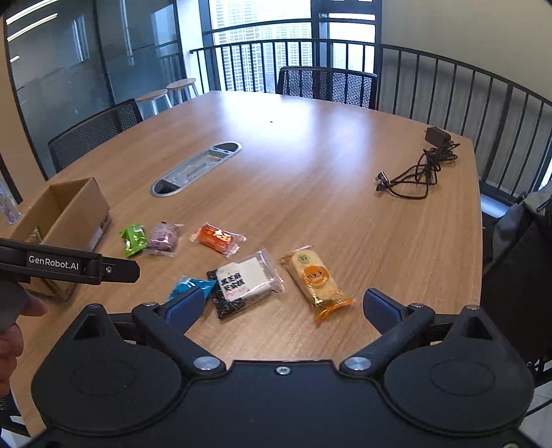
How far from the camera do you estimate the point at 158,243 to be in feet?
1.162

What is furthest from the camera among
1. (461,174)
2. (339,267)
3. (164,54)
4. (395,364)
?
(164,54)

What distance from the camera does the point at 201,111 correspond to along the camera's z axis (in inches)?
34.82

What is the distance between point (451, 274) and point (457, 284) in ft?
0.061

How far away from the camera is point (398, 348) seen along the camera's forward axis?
63 mm

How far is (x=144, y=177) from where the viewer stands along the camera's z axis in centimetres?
54.9

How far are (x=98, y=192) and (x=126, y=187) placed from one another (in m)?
0.153

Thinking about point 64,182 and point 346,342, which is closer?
point 346,342

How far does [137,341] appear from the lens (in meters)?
0.078

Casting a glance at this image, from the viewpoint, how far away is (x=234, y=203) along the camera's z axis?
0.448 meters

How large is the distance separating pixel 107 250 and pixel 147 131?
61.7 cm

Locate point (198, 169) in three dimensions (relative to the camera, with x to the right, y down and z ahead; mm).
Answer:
(-190, -133, 549)

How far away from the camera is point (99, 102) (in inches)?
63.60

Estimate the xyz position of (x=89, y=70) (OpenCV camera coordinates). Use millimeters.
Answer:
(-1613, -1315, 1380)

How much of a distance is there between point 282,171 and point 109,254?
1.210 feet

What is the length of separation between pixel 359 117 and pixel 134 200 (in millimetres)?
685

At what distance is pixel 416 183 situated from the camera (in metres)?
0.469

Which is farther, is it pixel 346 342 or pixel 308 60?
pixel 308 60

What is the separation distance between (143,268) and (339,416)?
377 mm

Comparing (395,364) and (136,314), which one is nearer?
(395,364)

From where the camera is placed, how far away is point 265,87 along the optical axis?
6.295 ft

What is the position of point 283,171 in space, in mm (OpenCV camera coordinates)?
(2, -116, 518)

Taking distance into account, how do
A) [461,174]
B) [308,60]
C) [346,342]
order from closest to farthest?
[346,342], [461,174], [308,60]
